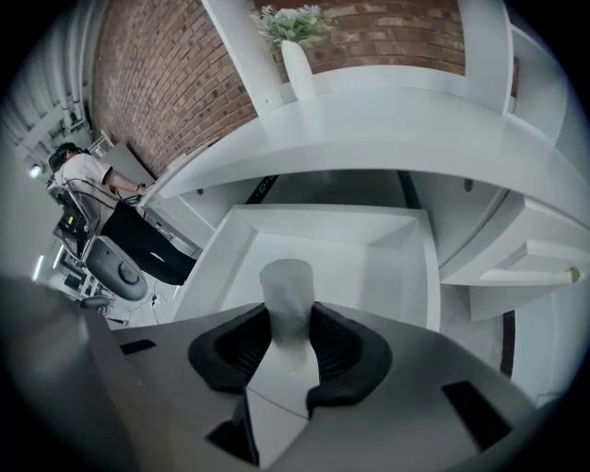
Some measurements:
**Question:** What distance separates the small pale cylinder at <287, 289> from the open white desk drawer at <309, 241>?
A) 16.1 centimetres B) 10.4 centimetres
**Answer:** A

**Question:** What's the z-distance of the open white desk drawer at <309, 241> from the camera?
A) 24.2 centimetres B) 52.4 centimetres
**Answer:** A

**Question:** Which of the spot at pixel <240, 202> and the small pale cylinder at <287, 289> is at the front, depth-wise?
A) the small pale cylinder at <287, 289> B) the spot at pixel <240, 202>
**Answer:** A

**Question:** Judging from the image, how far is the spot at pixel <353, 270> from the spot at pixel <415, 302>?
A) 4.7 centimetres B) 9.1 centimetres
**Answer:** B

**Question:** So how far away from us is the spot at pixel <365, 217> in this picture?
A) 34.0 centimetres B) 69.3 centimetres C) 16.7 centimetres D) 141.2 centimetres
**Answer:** C

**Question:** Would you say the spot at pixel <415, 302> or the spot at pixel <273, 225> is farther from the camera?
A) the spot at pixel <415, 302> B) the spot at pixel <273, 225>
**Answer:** B

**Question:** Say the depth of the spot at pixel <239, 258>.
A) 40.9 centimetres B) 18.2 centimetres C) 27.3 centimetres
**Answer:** C

